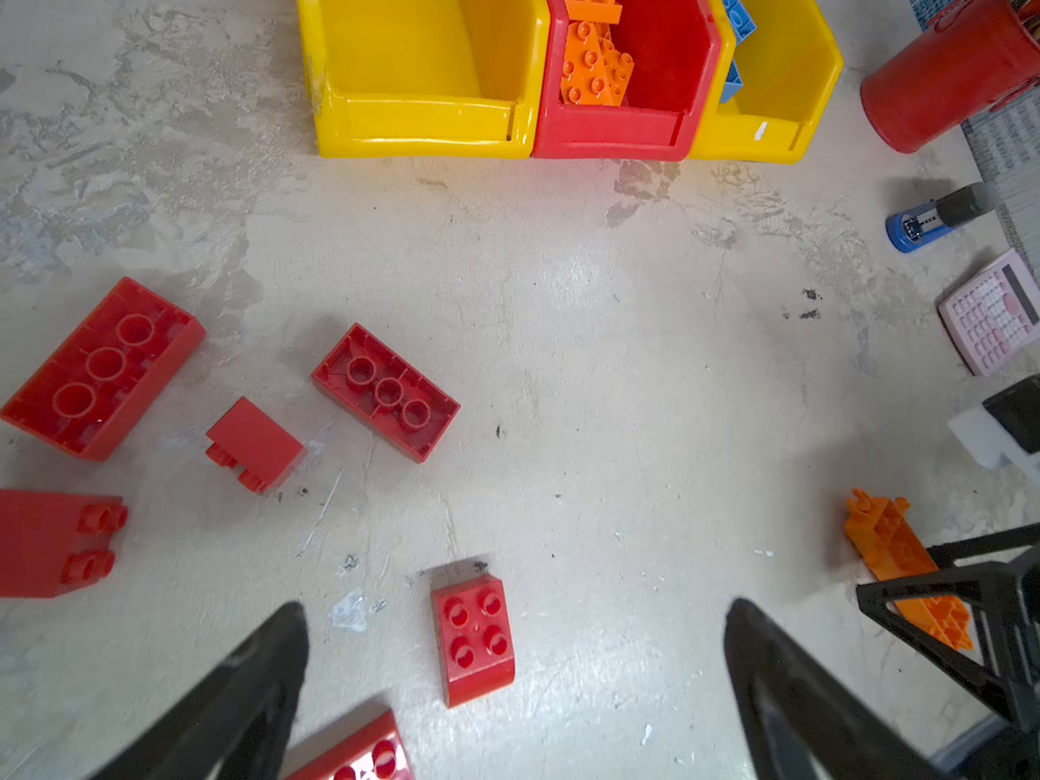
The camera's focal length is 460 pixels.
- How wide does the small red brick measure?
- 3.1cm
